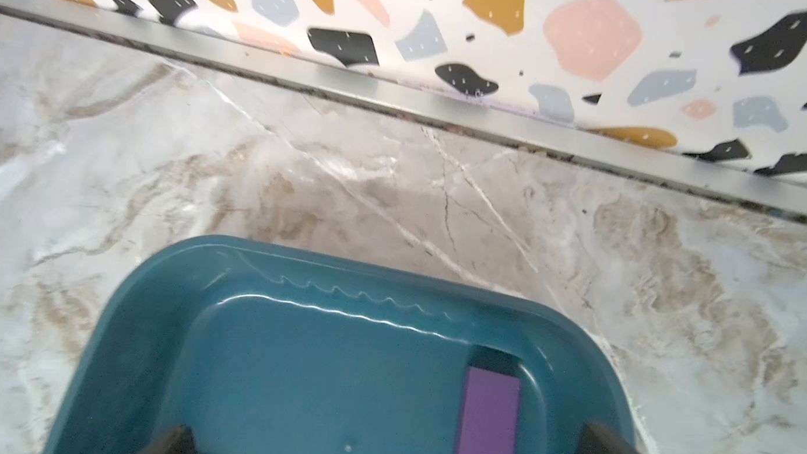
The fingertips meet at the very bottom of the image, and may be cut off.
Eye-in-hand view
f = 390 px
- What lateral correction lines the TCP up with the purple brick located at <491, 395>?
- right: 5.5 cm
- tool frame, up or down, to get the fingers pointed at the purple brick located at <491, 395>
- down
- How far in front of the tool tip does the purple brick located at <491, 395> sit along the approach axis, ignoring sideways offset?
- 9.1 cm
